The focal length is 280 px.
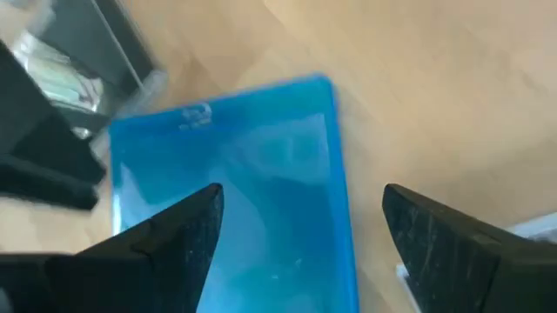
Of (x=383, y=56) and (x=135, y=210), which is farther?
(x=135, y=210)

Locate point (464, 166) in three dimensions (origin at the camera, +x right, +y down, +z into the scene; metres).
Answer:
(0.065, 0.003, 0.098)

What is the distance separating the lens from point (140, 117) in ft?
0.517

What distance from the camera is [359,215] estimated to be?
111mm

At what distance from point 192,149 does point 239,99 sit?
0.037m

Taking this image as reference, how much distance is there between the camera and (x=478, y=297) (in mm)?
65

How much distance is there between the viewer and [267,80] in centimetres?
13.5

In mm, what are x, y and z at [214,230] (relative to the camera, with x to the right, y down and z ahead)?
(-22, 26, 98)

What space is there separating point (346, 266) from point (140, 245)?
0.249 feet

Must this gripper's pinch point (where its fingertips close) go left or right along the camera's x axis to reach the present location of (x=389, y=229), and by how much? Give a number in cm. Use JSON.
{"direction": "right", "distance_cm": 3.1}

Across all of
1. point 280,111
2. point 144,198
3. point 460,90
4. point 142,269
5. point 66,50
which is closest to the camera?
point 142,269

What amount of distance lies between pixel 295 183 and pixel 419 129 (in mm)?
53

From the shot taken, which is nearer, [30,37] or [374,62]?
[374,62]

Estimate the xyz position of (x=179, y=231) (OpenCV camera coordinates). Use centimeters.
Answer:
(-2.6, 1.9, 7.3)

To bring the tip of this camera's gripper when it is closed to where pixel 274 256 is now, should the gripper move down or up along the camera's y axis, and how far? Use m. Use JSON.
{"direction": "down", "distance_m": 0.024}

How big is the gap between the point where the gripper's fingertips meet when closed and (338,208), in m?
0.014

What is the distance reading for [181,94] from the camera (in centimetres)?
15.7

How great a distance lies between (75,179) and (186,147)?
0.050 m

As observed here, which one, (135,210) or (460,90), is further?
(135,210)

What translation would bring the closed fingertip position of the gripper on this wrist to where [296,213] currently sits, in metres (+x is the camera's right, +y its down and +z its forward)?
(-0.003, 0.005, 0.010)

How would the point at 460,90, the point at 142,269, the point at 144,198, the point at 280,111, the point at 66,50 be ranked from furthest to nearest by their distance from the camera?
the point at 66,50 → the point at 144,198 → the point at 280,111 → the point at 460,90 → the point at 142,269

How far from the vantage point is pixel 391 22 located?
0.372ft

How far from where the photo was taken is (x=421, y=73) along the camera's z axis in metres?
0.107

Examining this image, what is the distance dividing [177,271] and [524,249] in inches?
3.18

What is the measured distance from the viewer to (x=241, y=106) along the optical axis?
0.430 feet

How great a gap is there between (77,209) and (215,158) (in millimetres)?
95

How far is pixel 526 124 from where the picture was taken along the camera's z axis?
0.092 meters
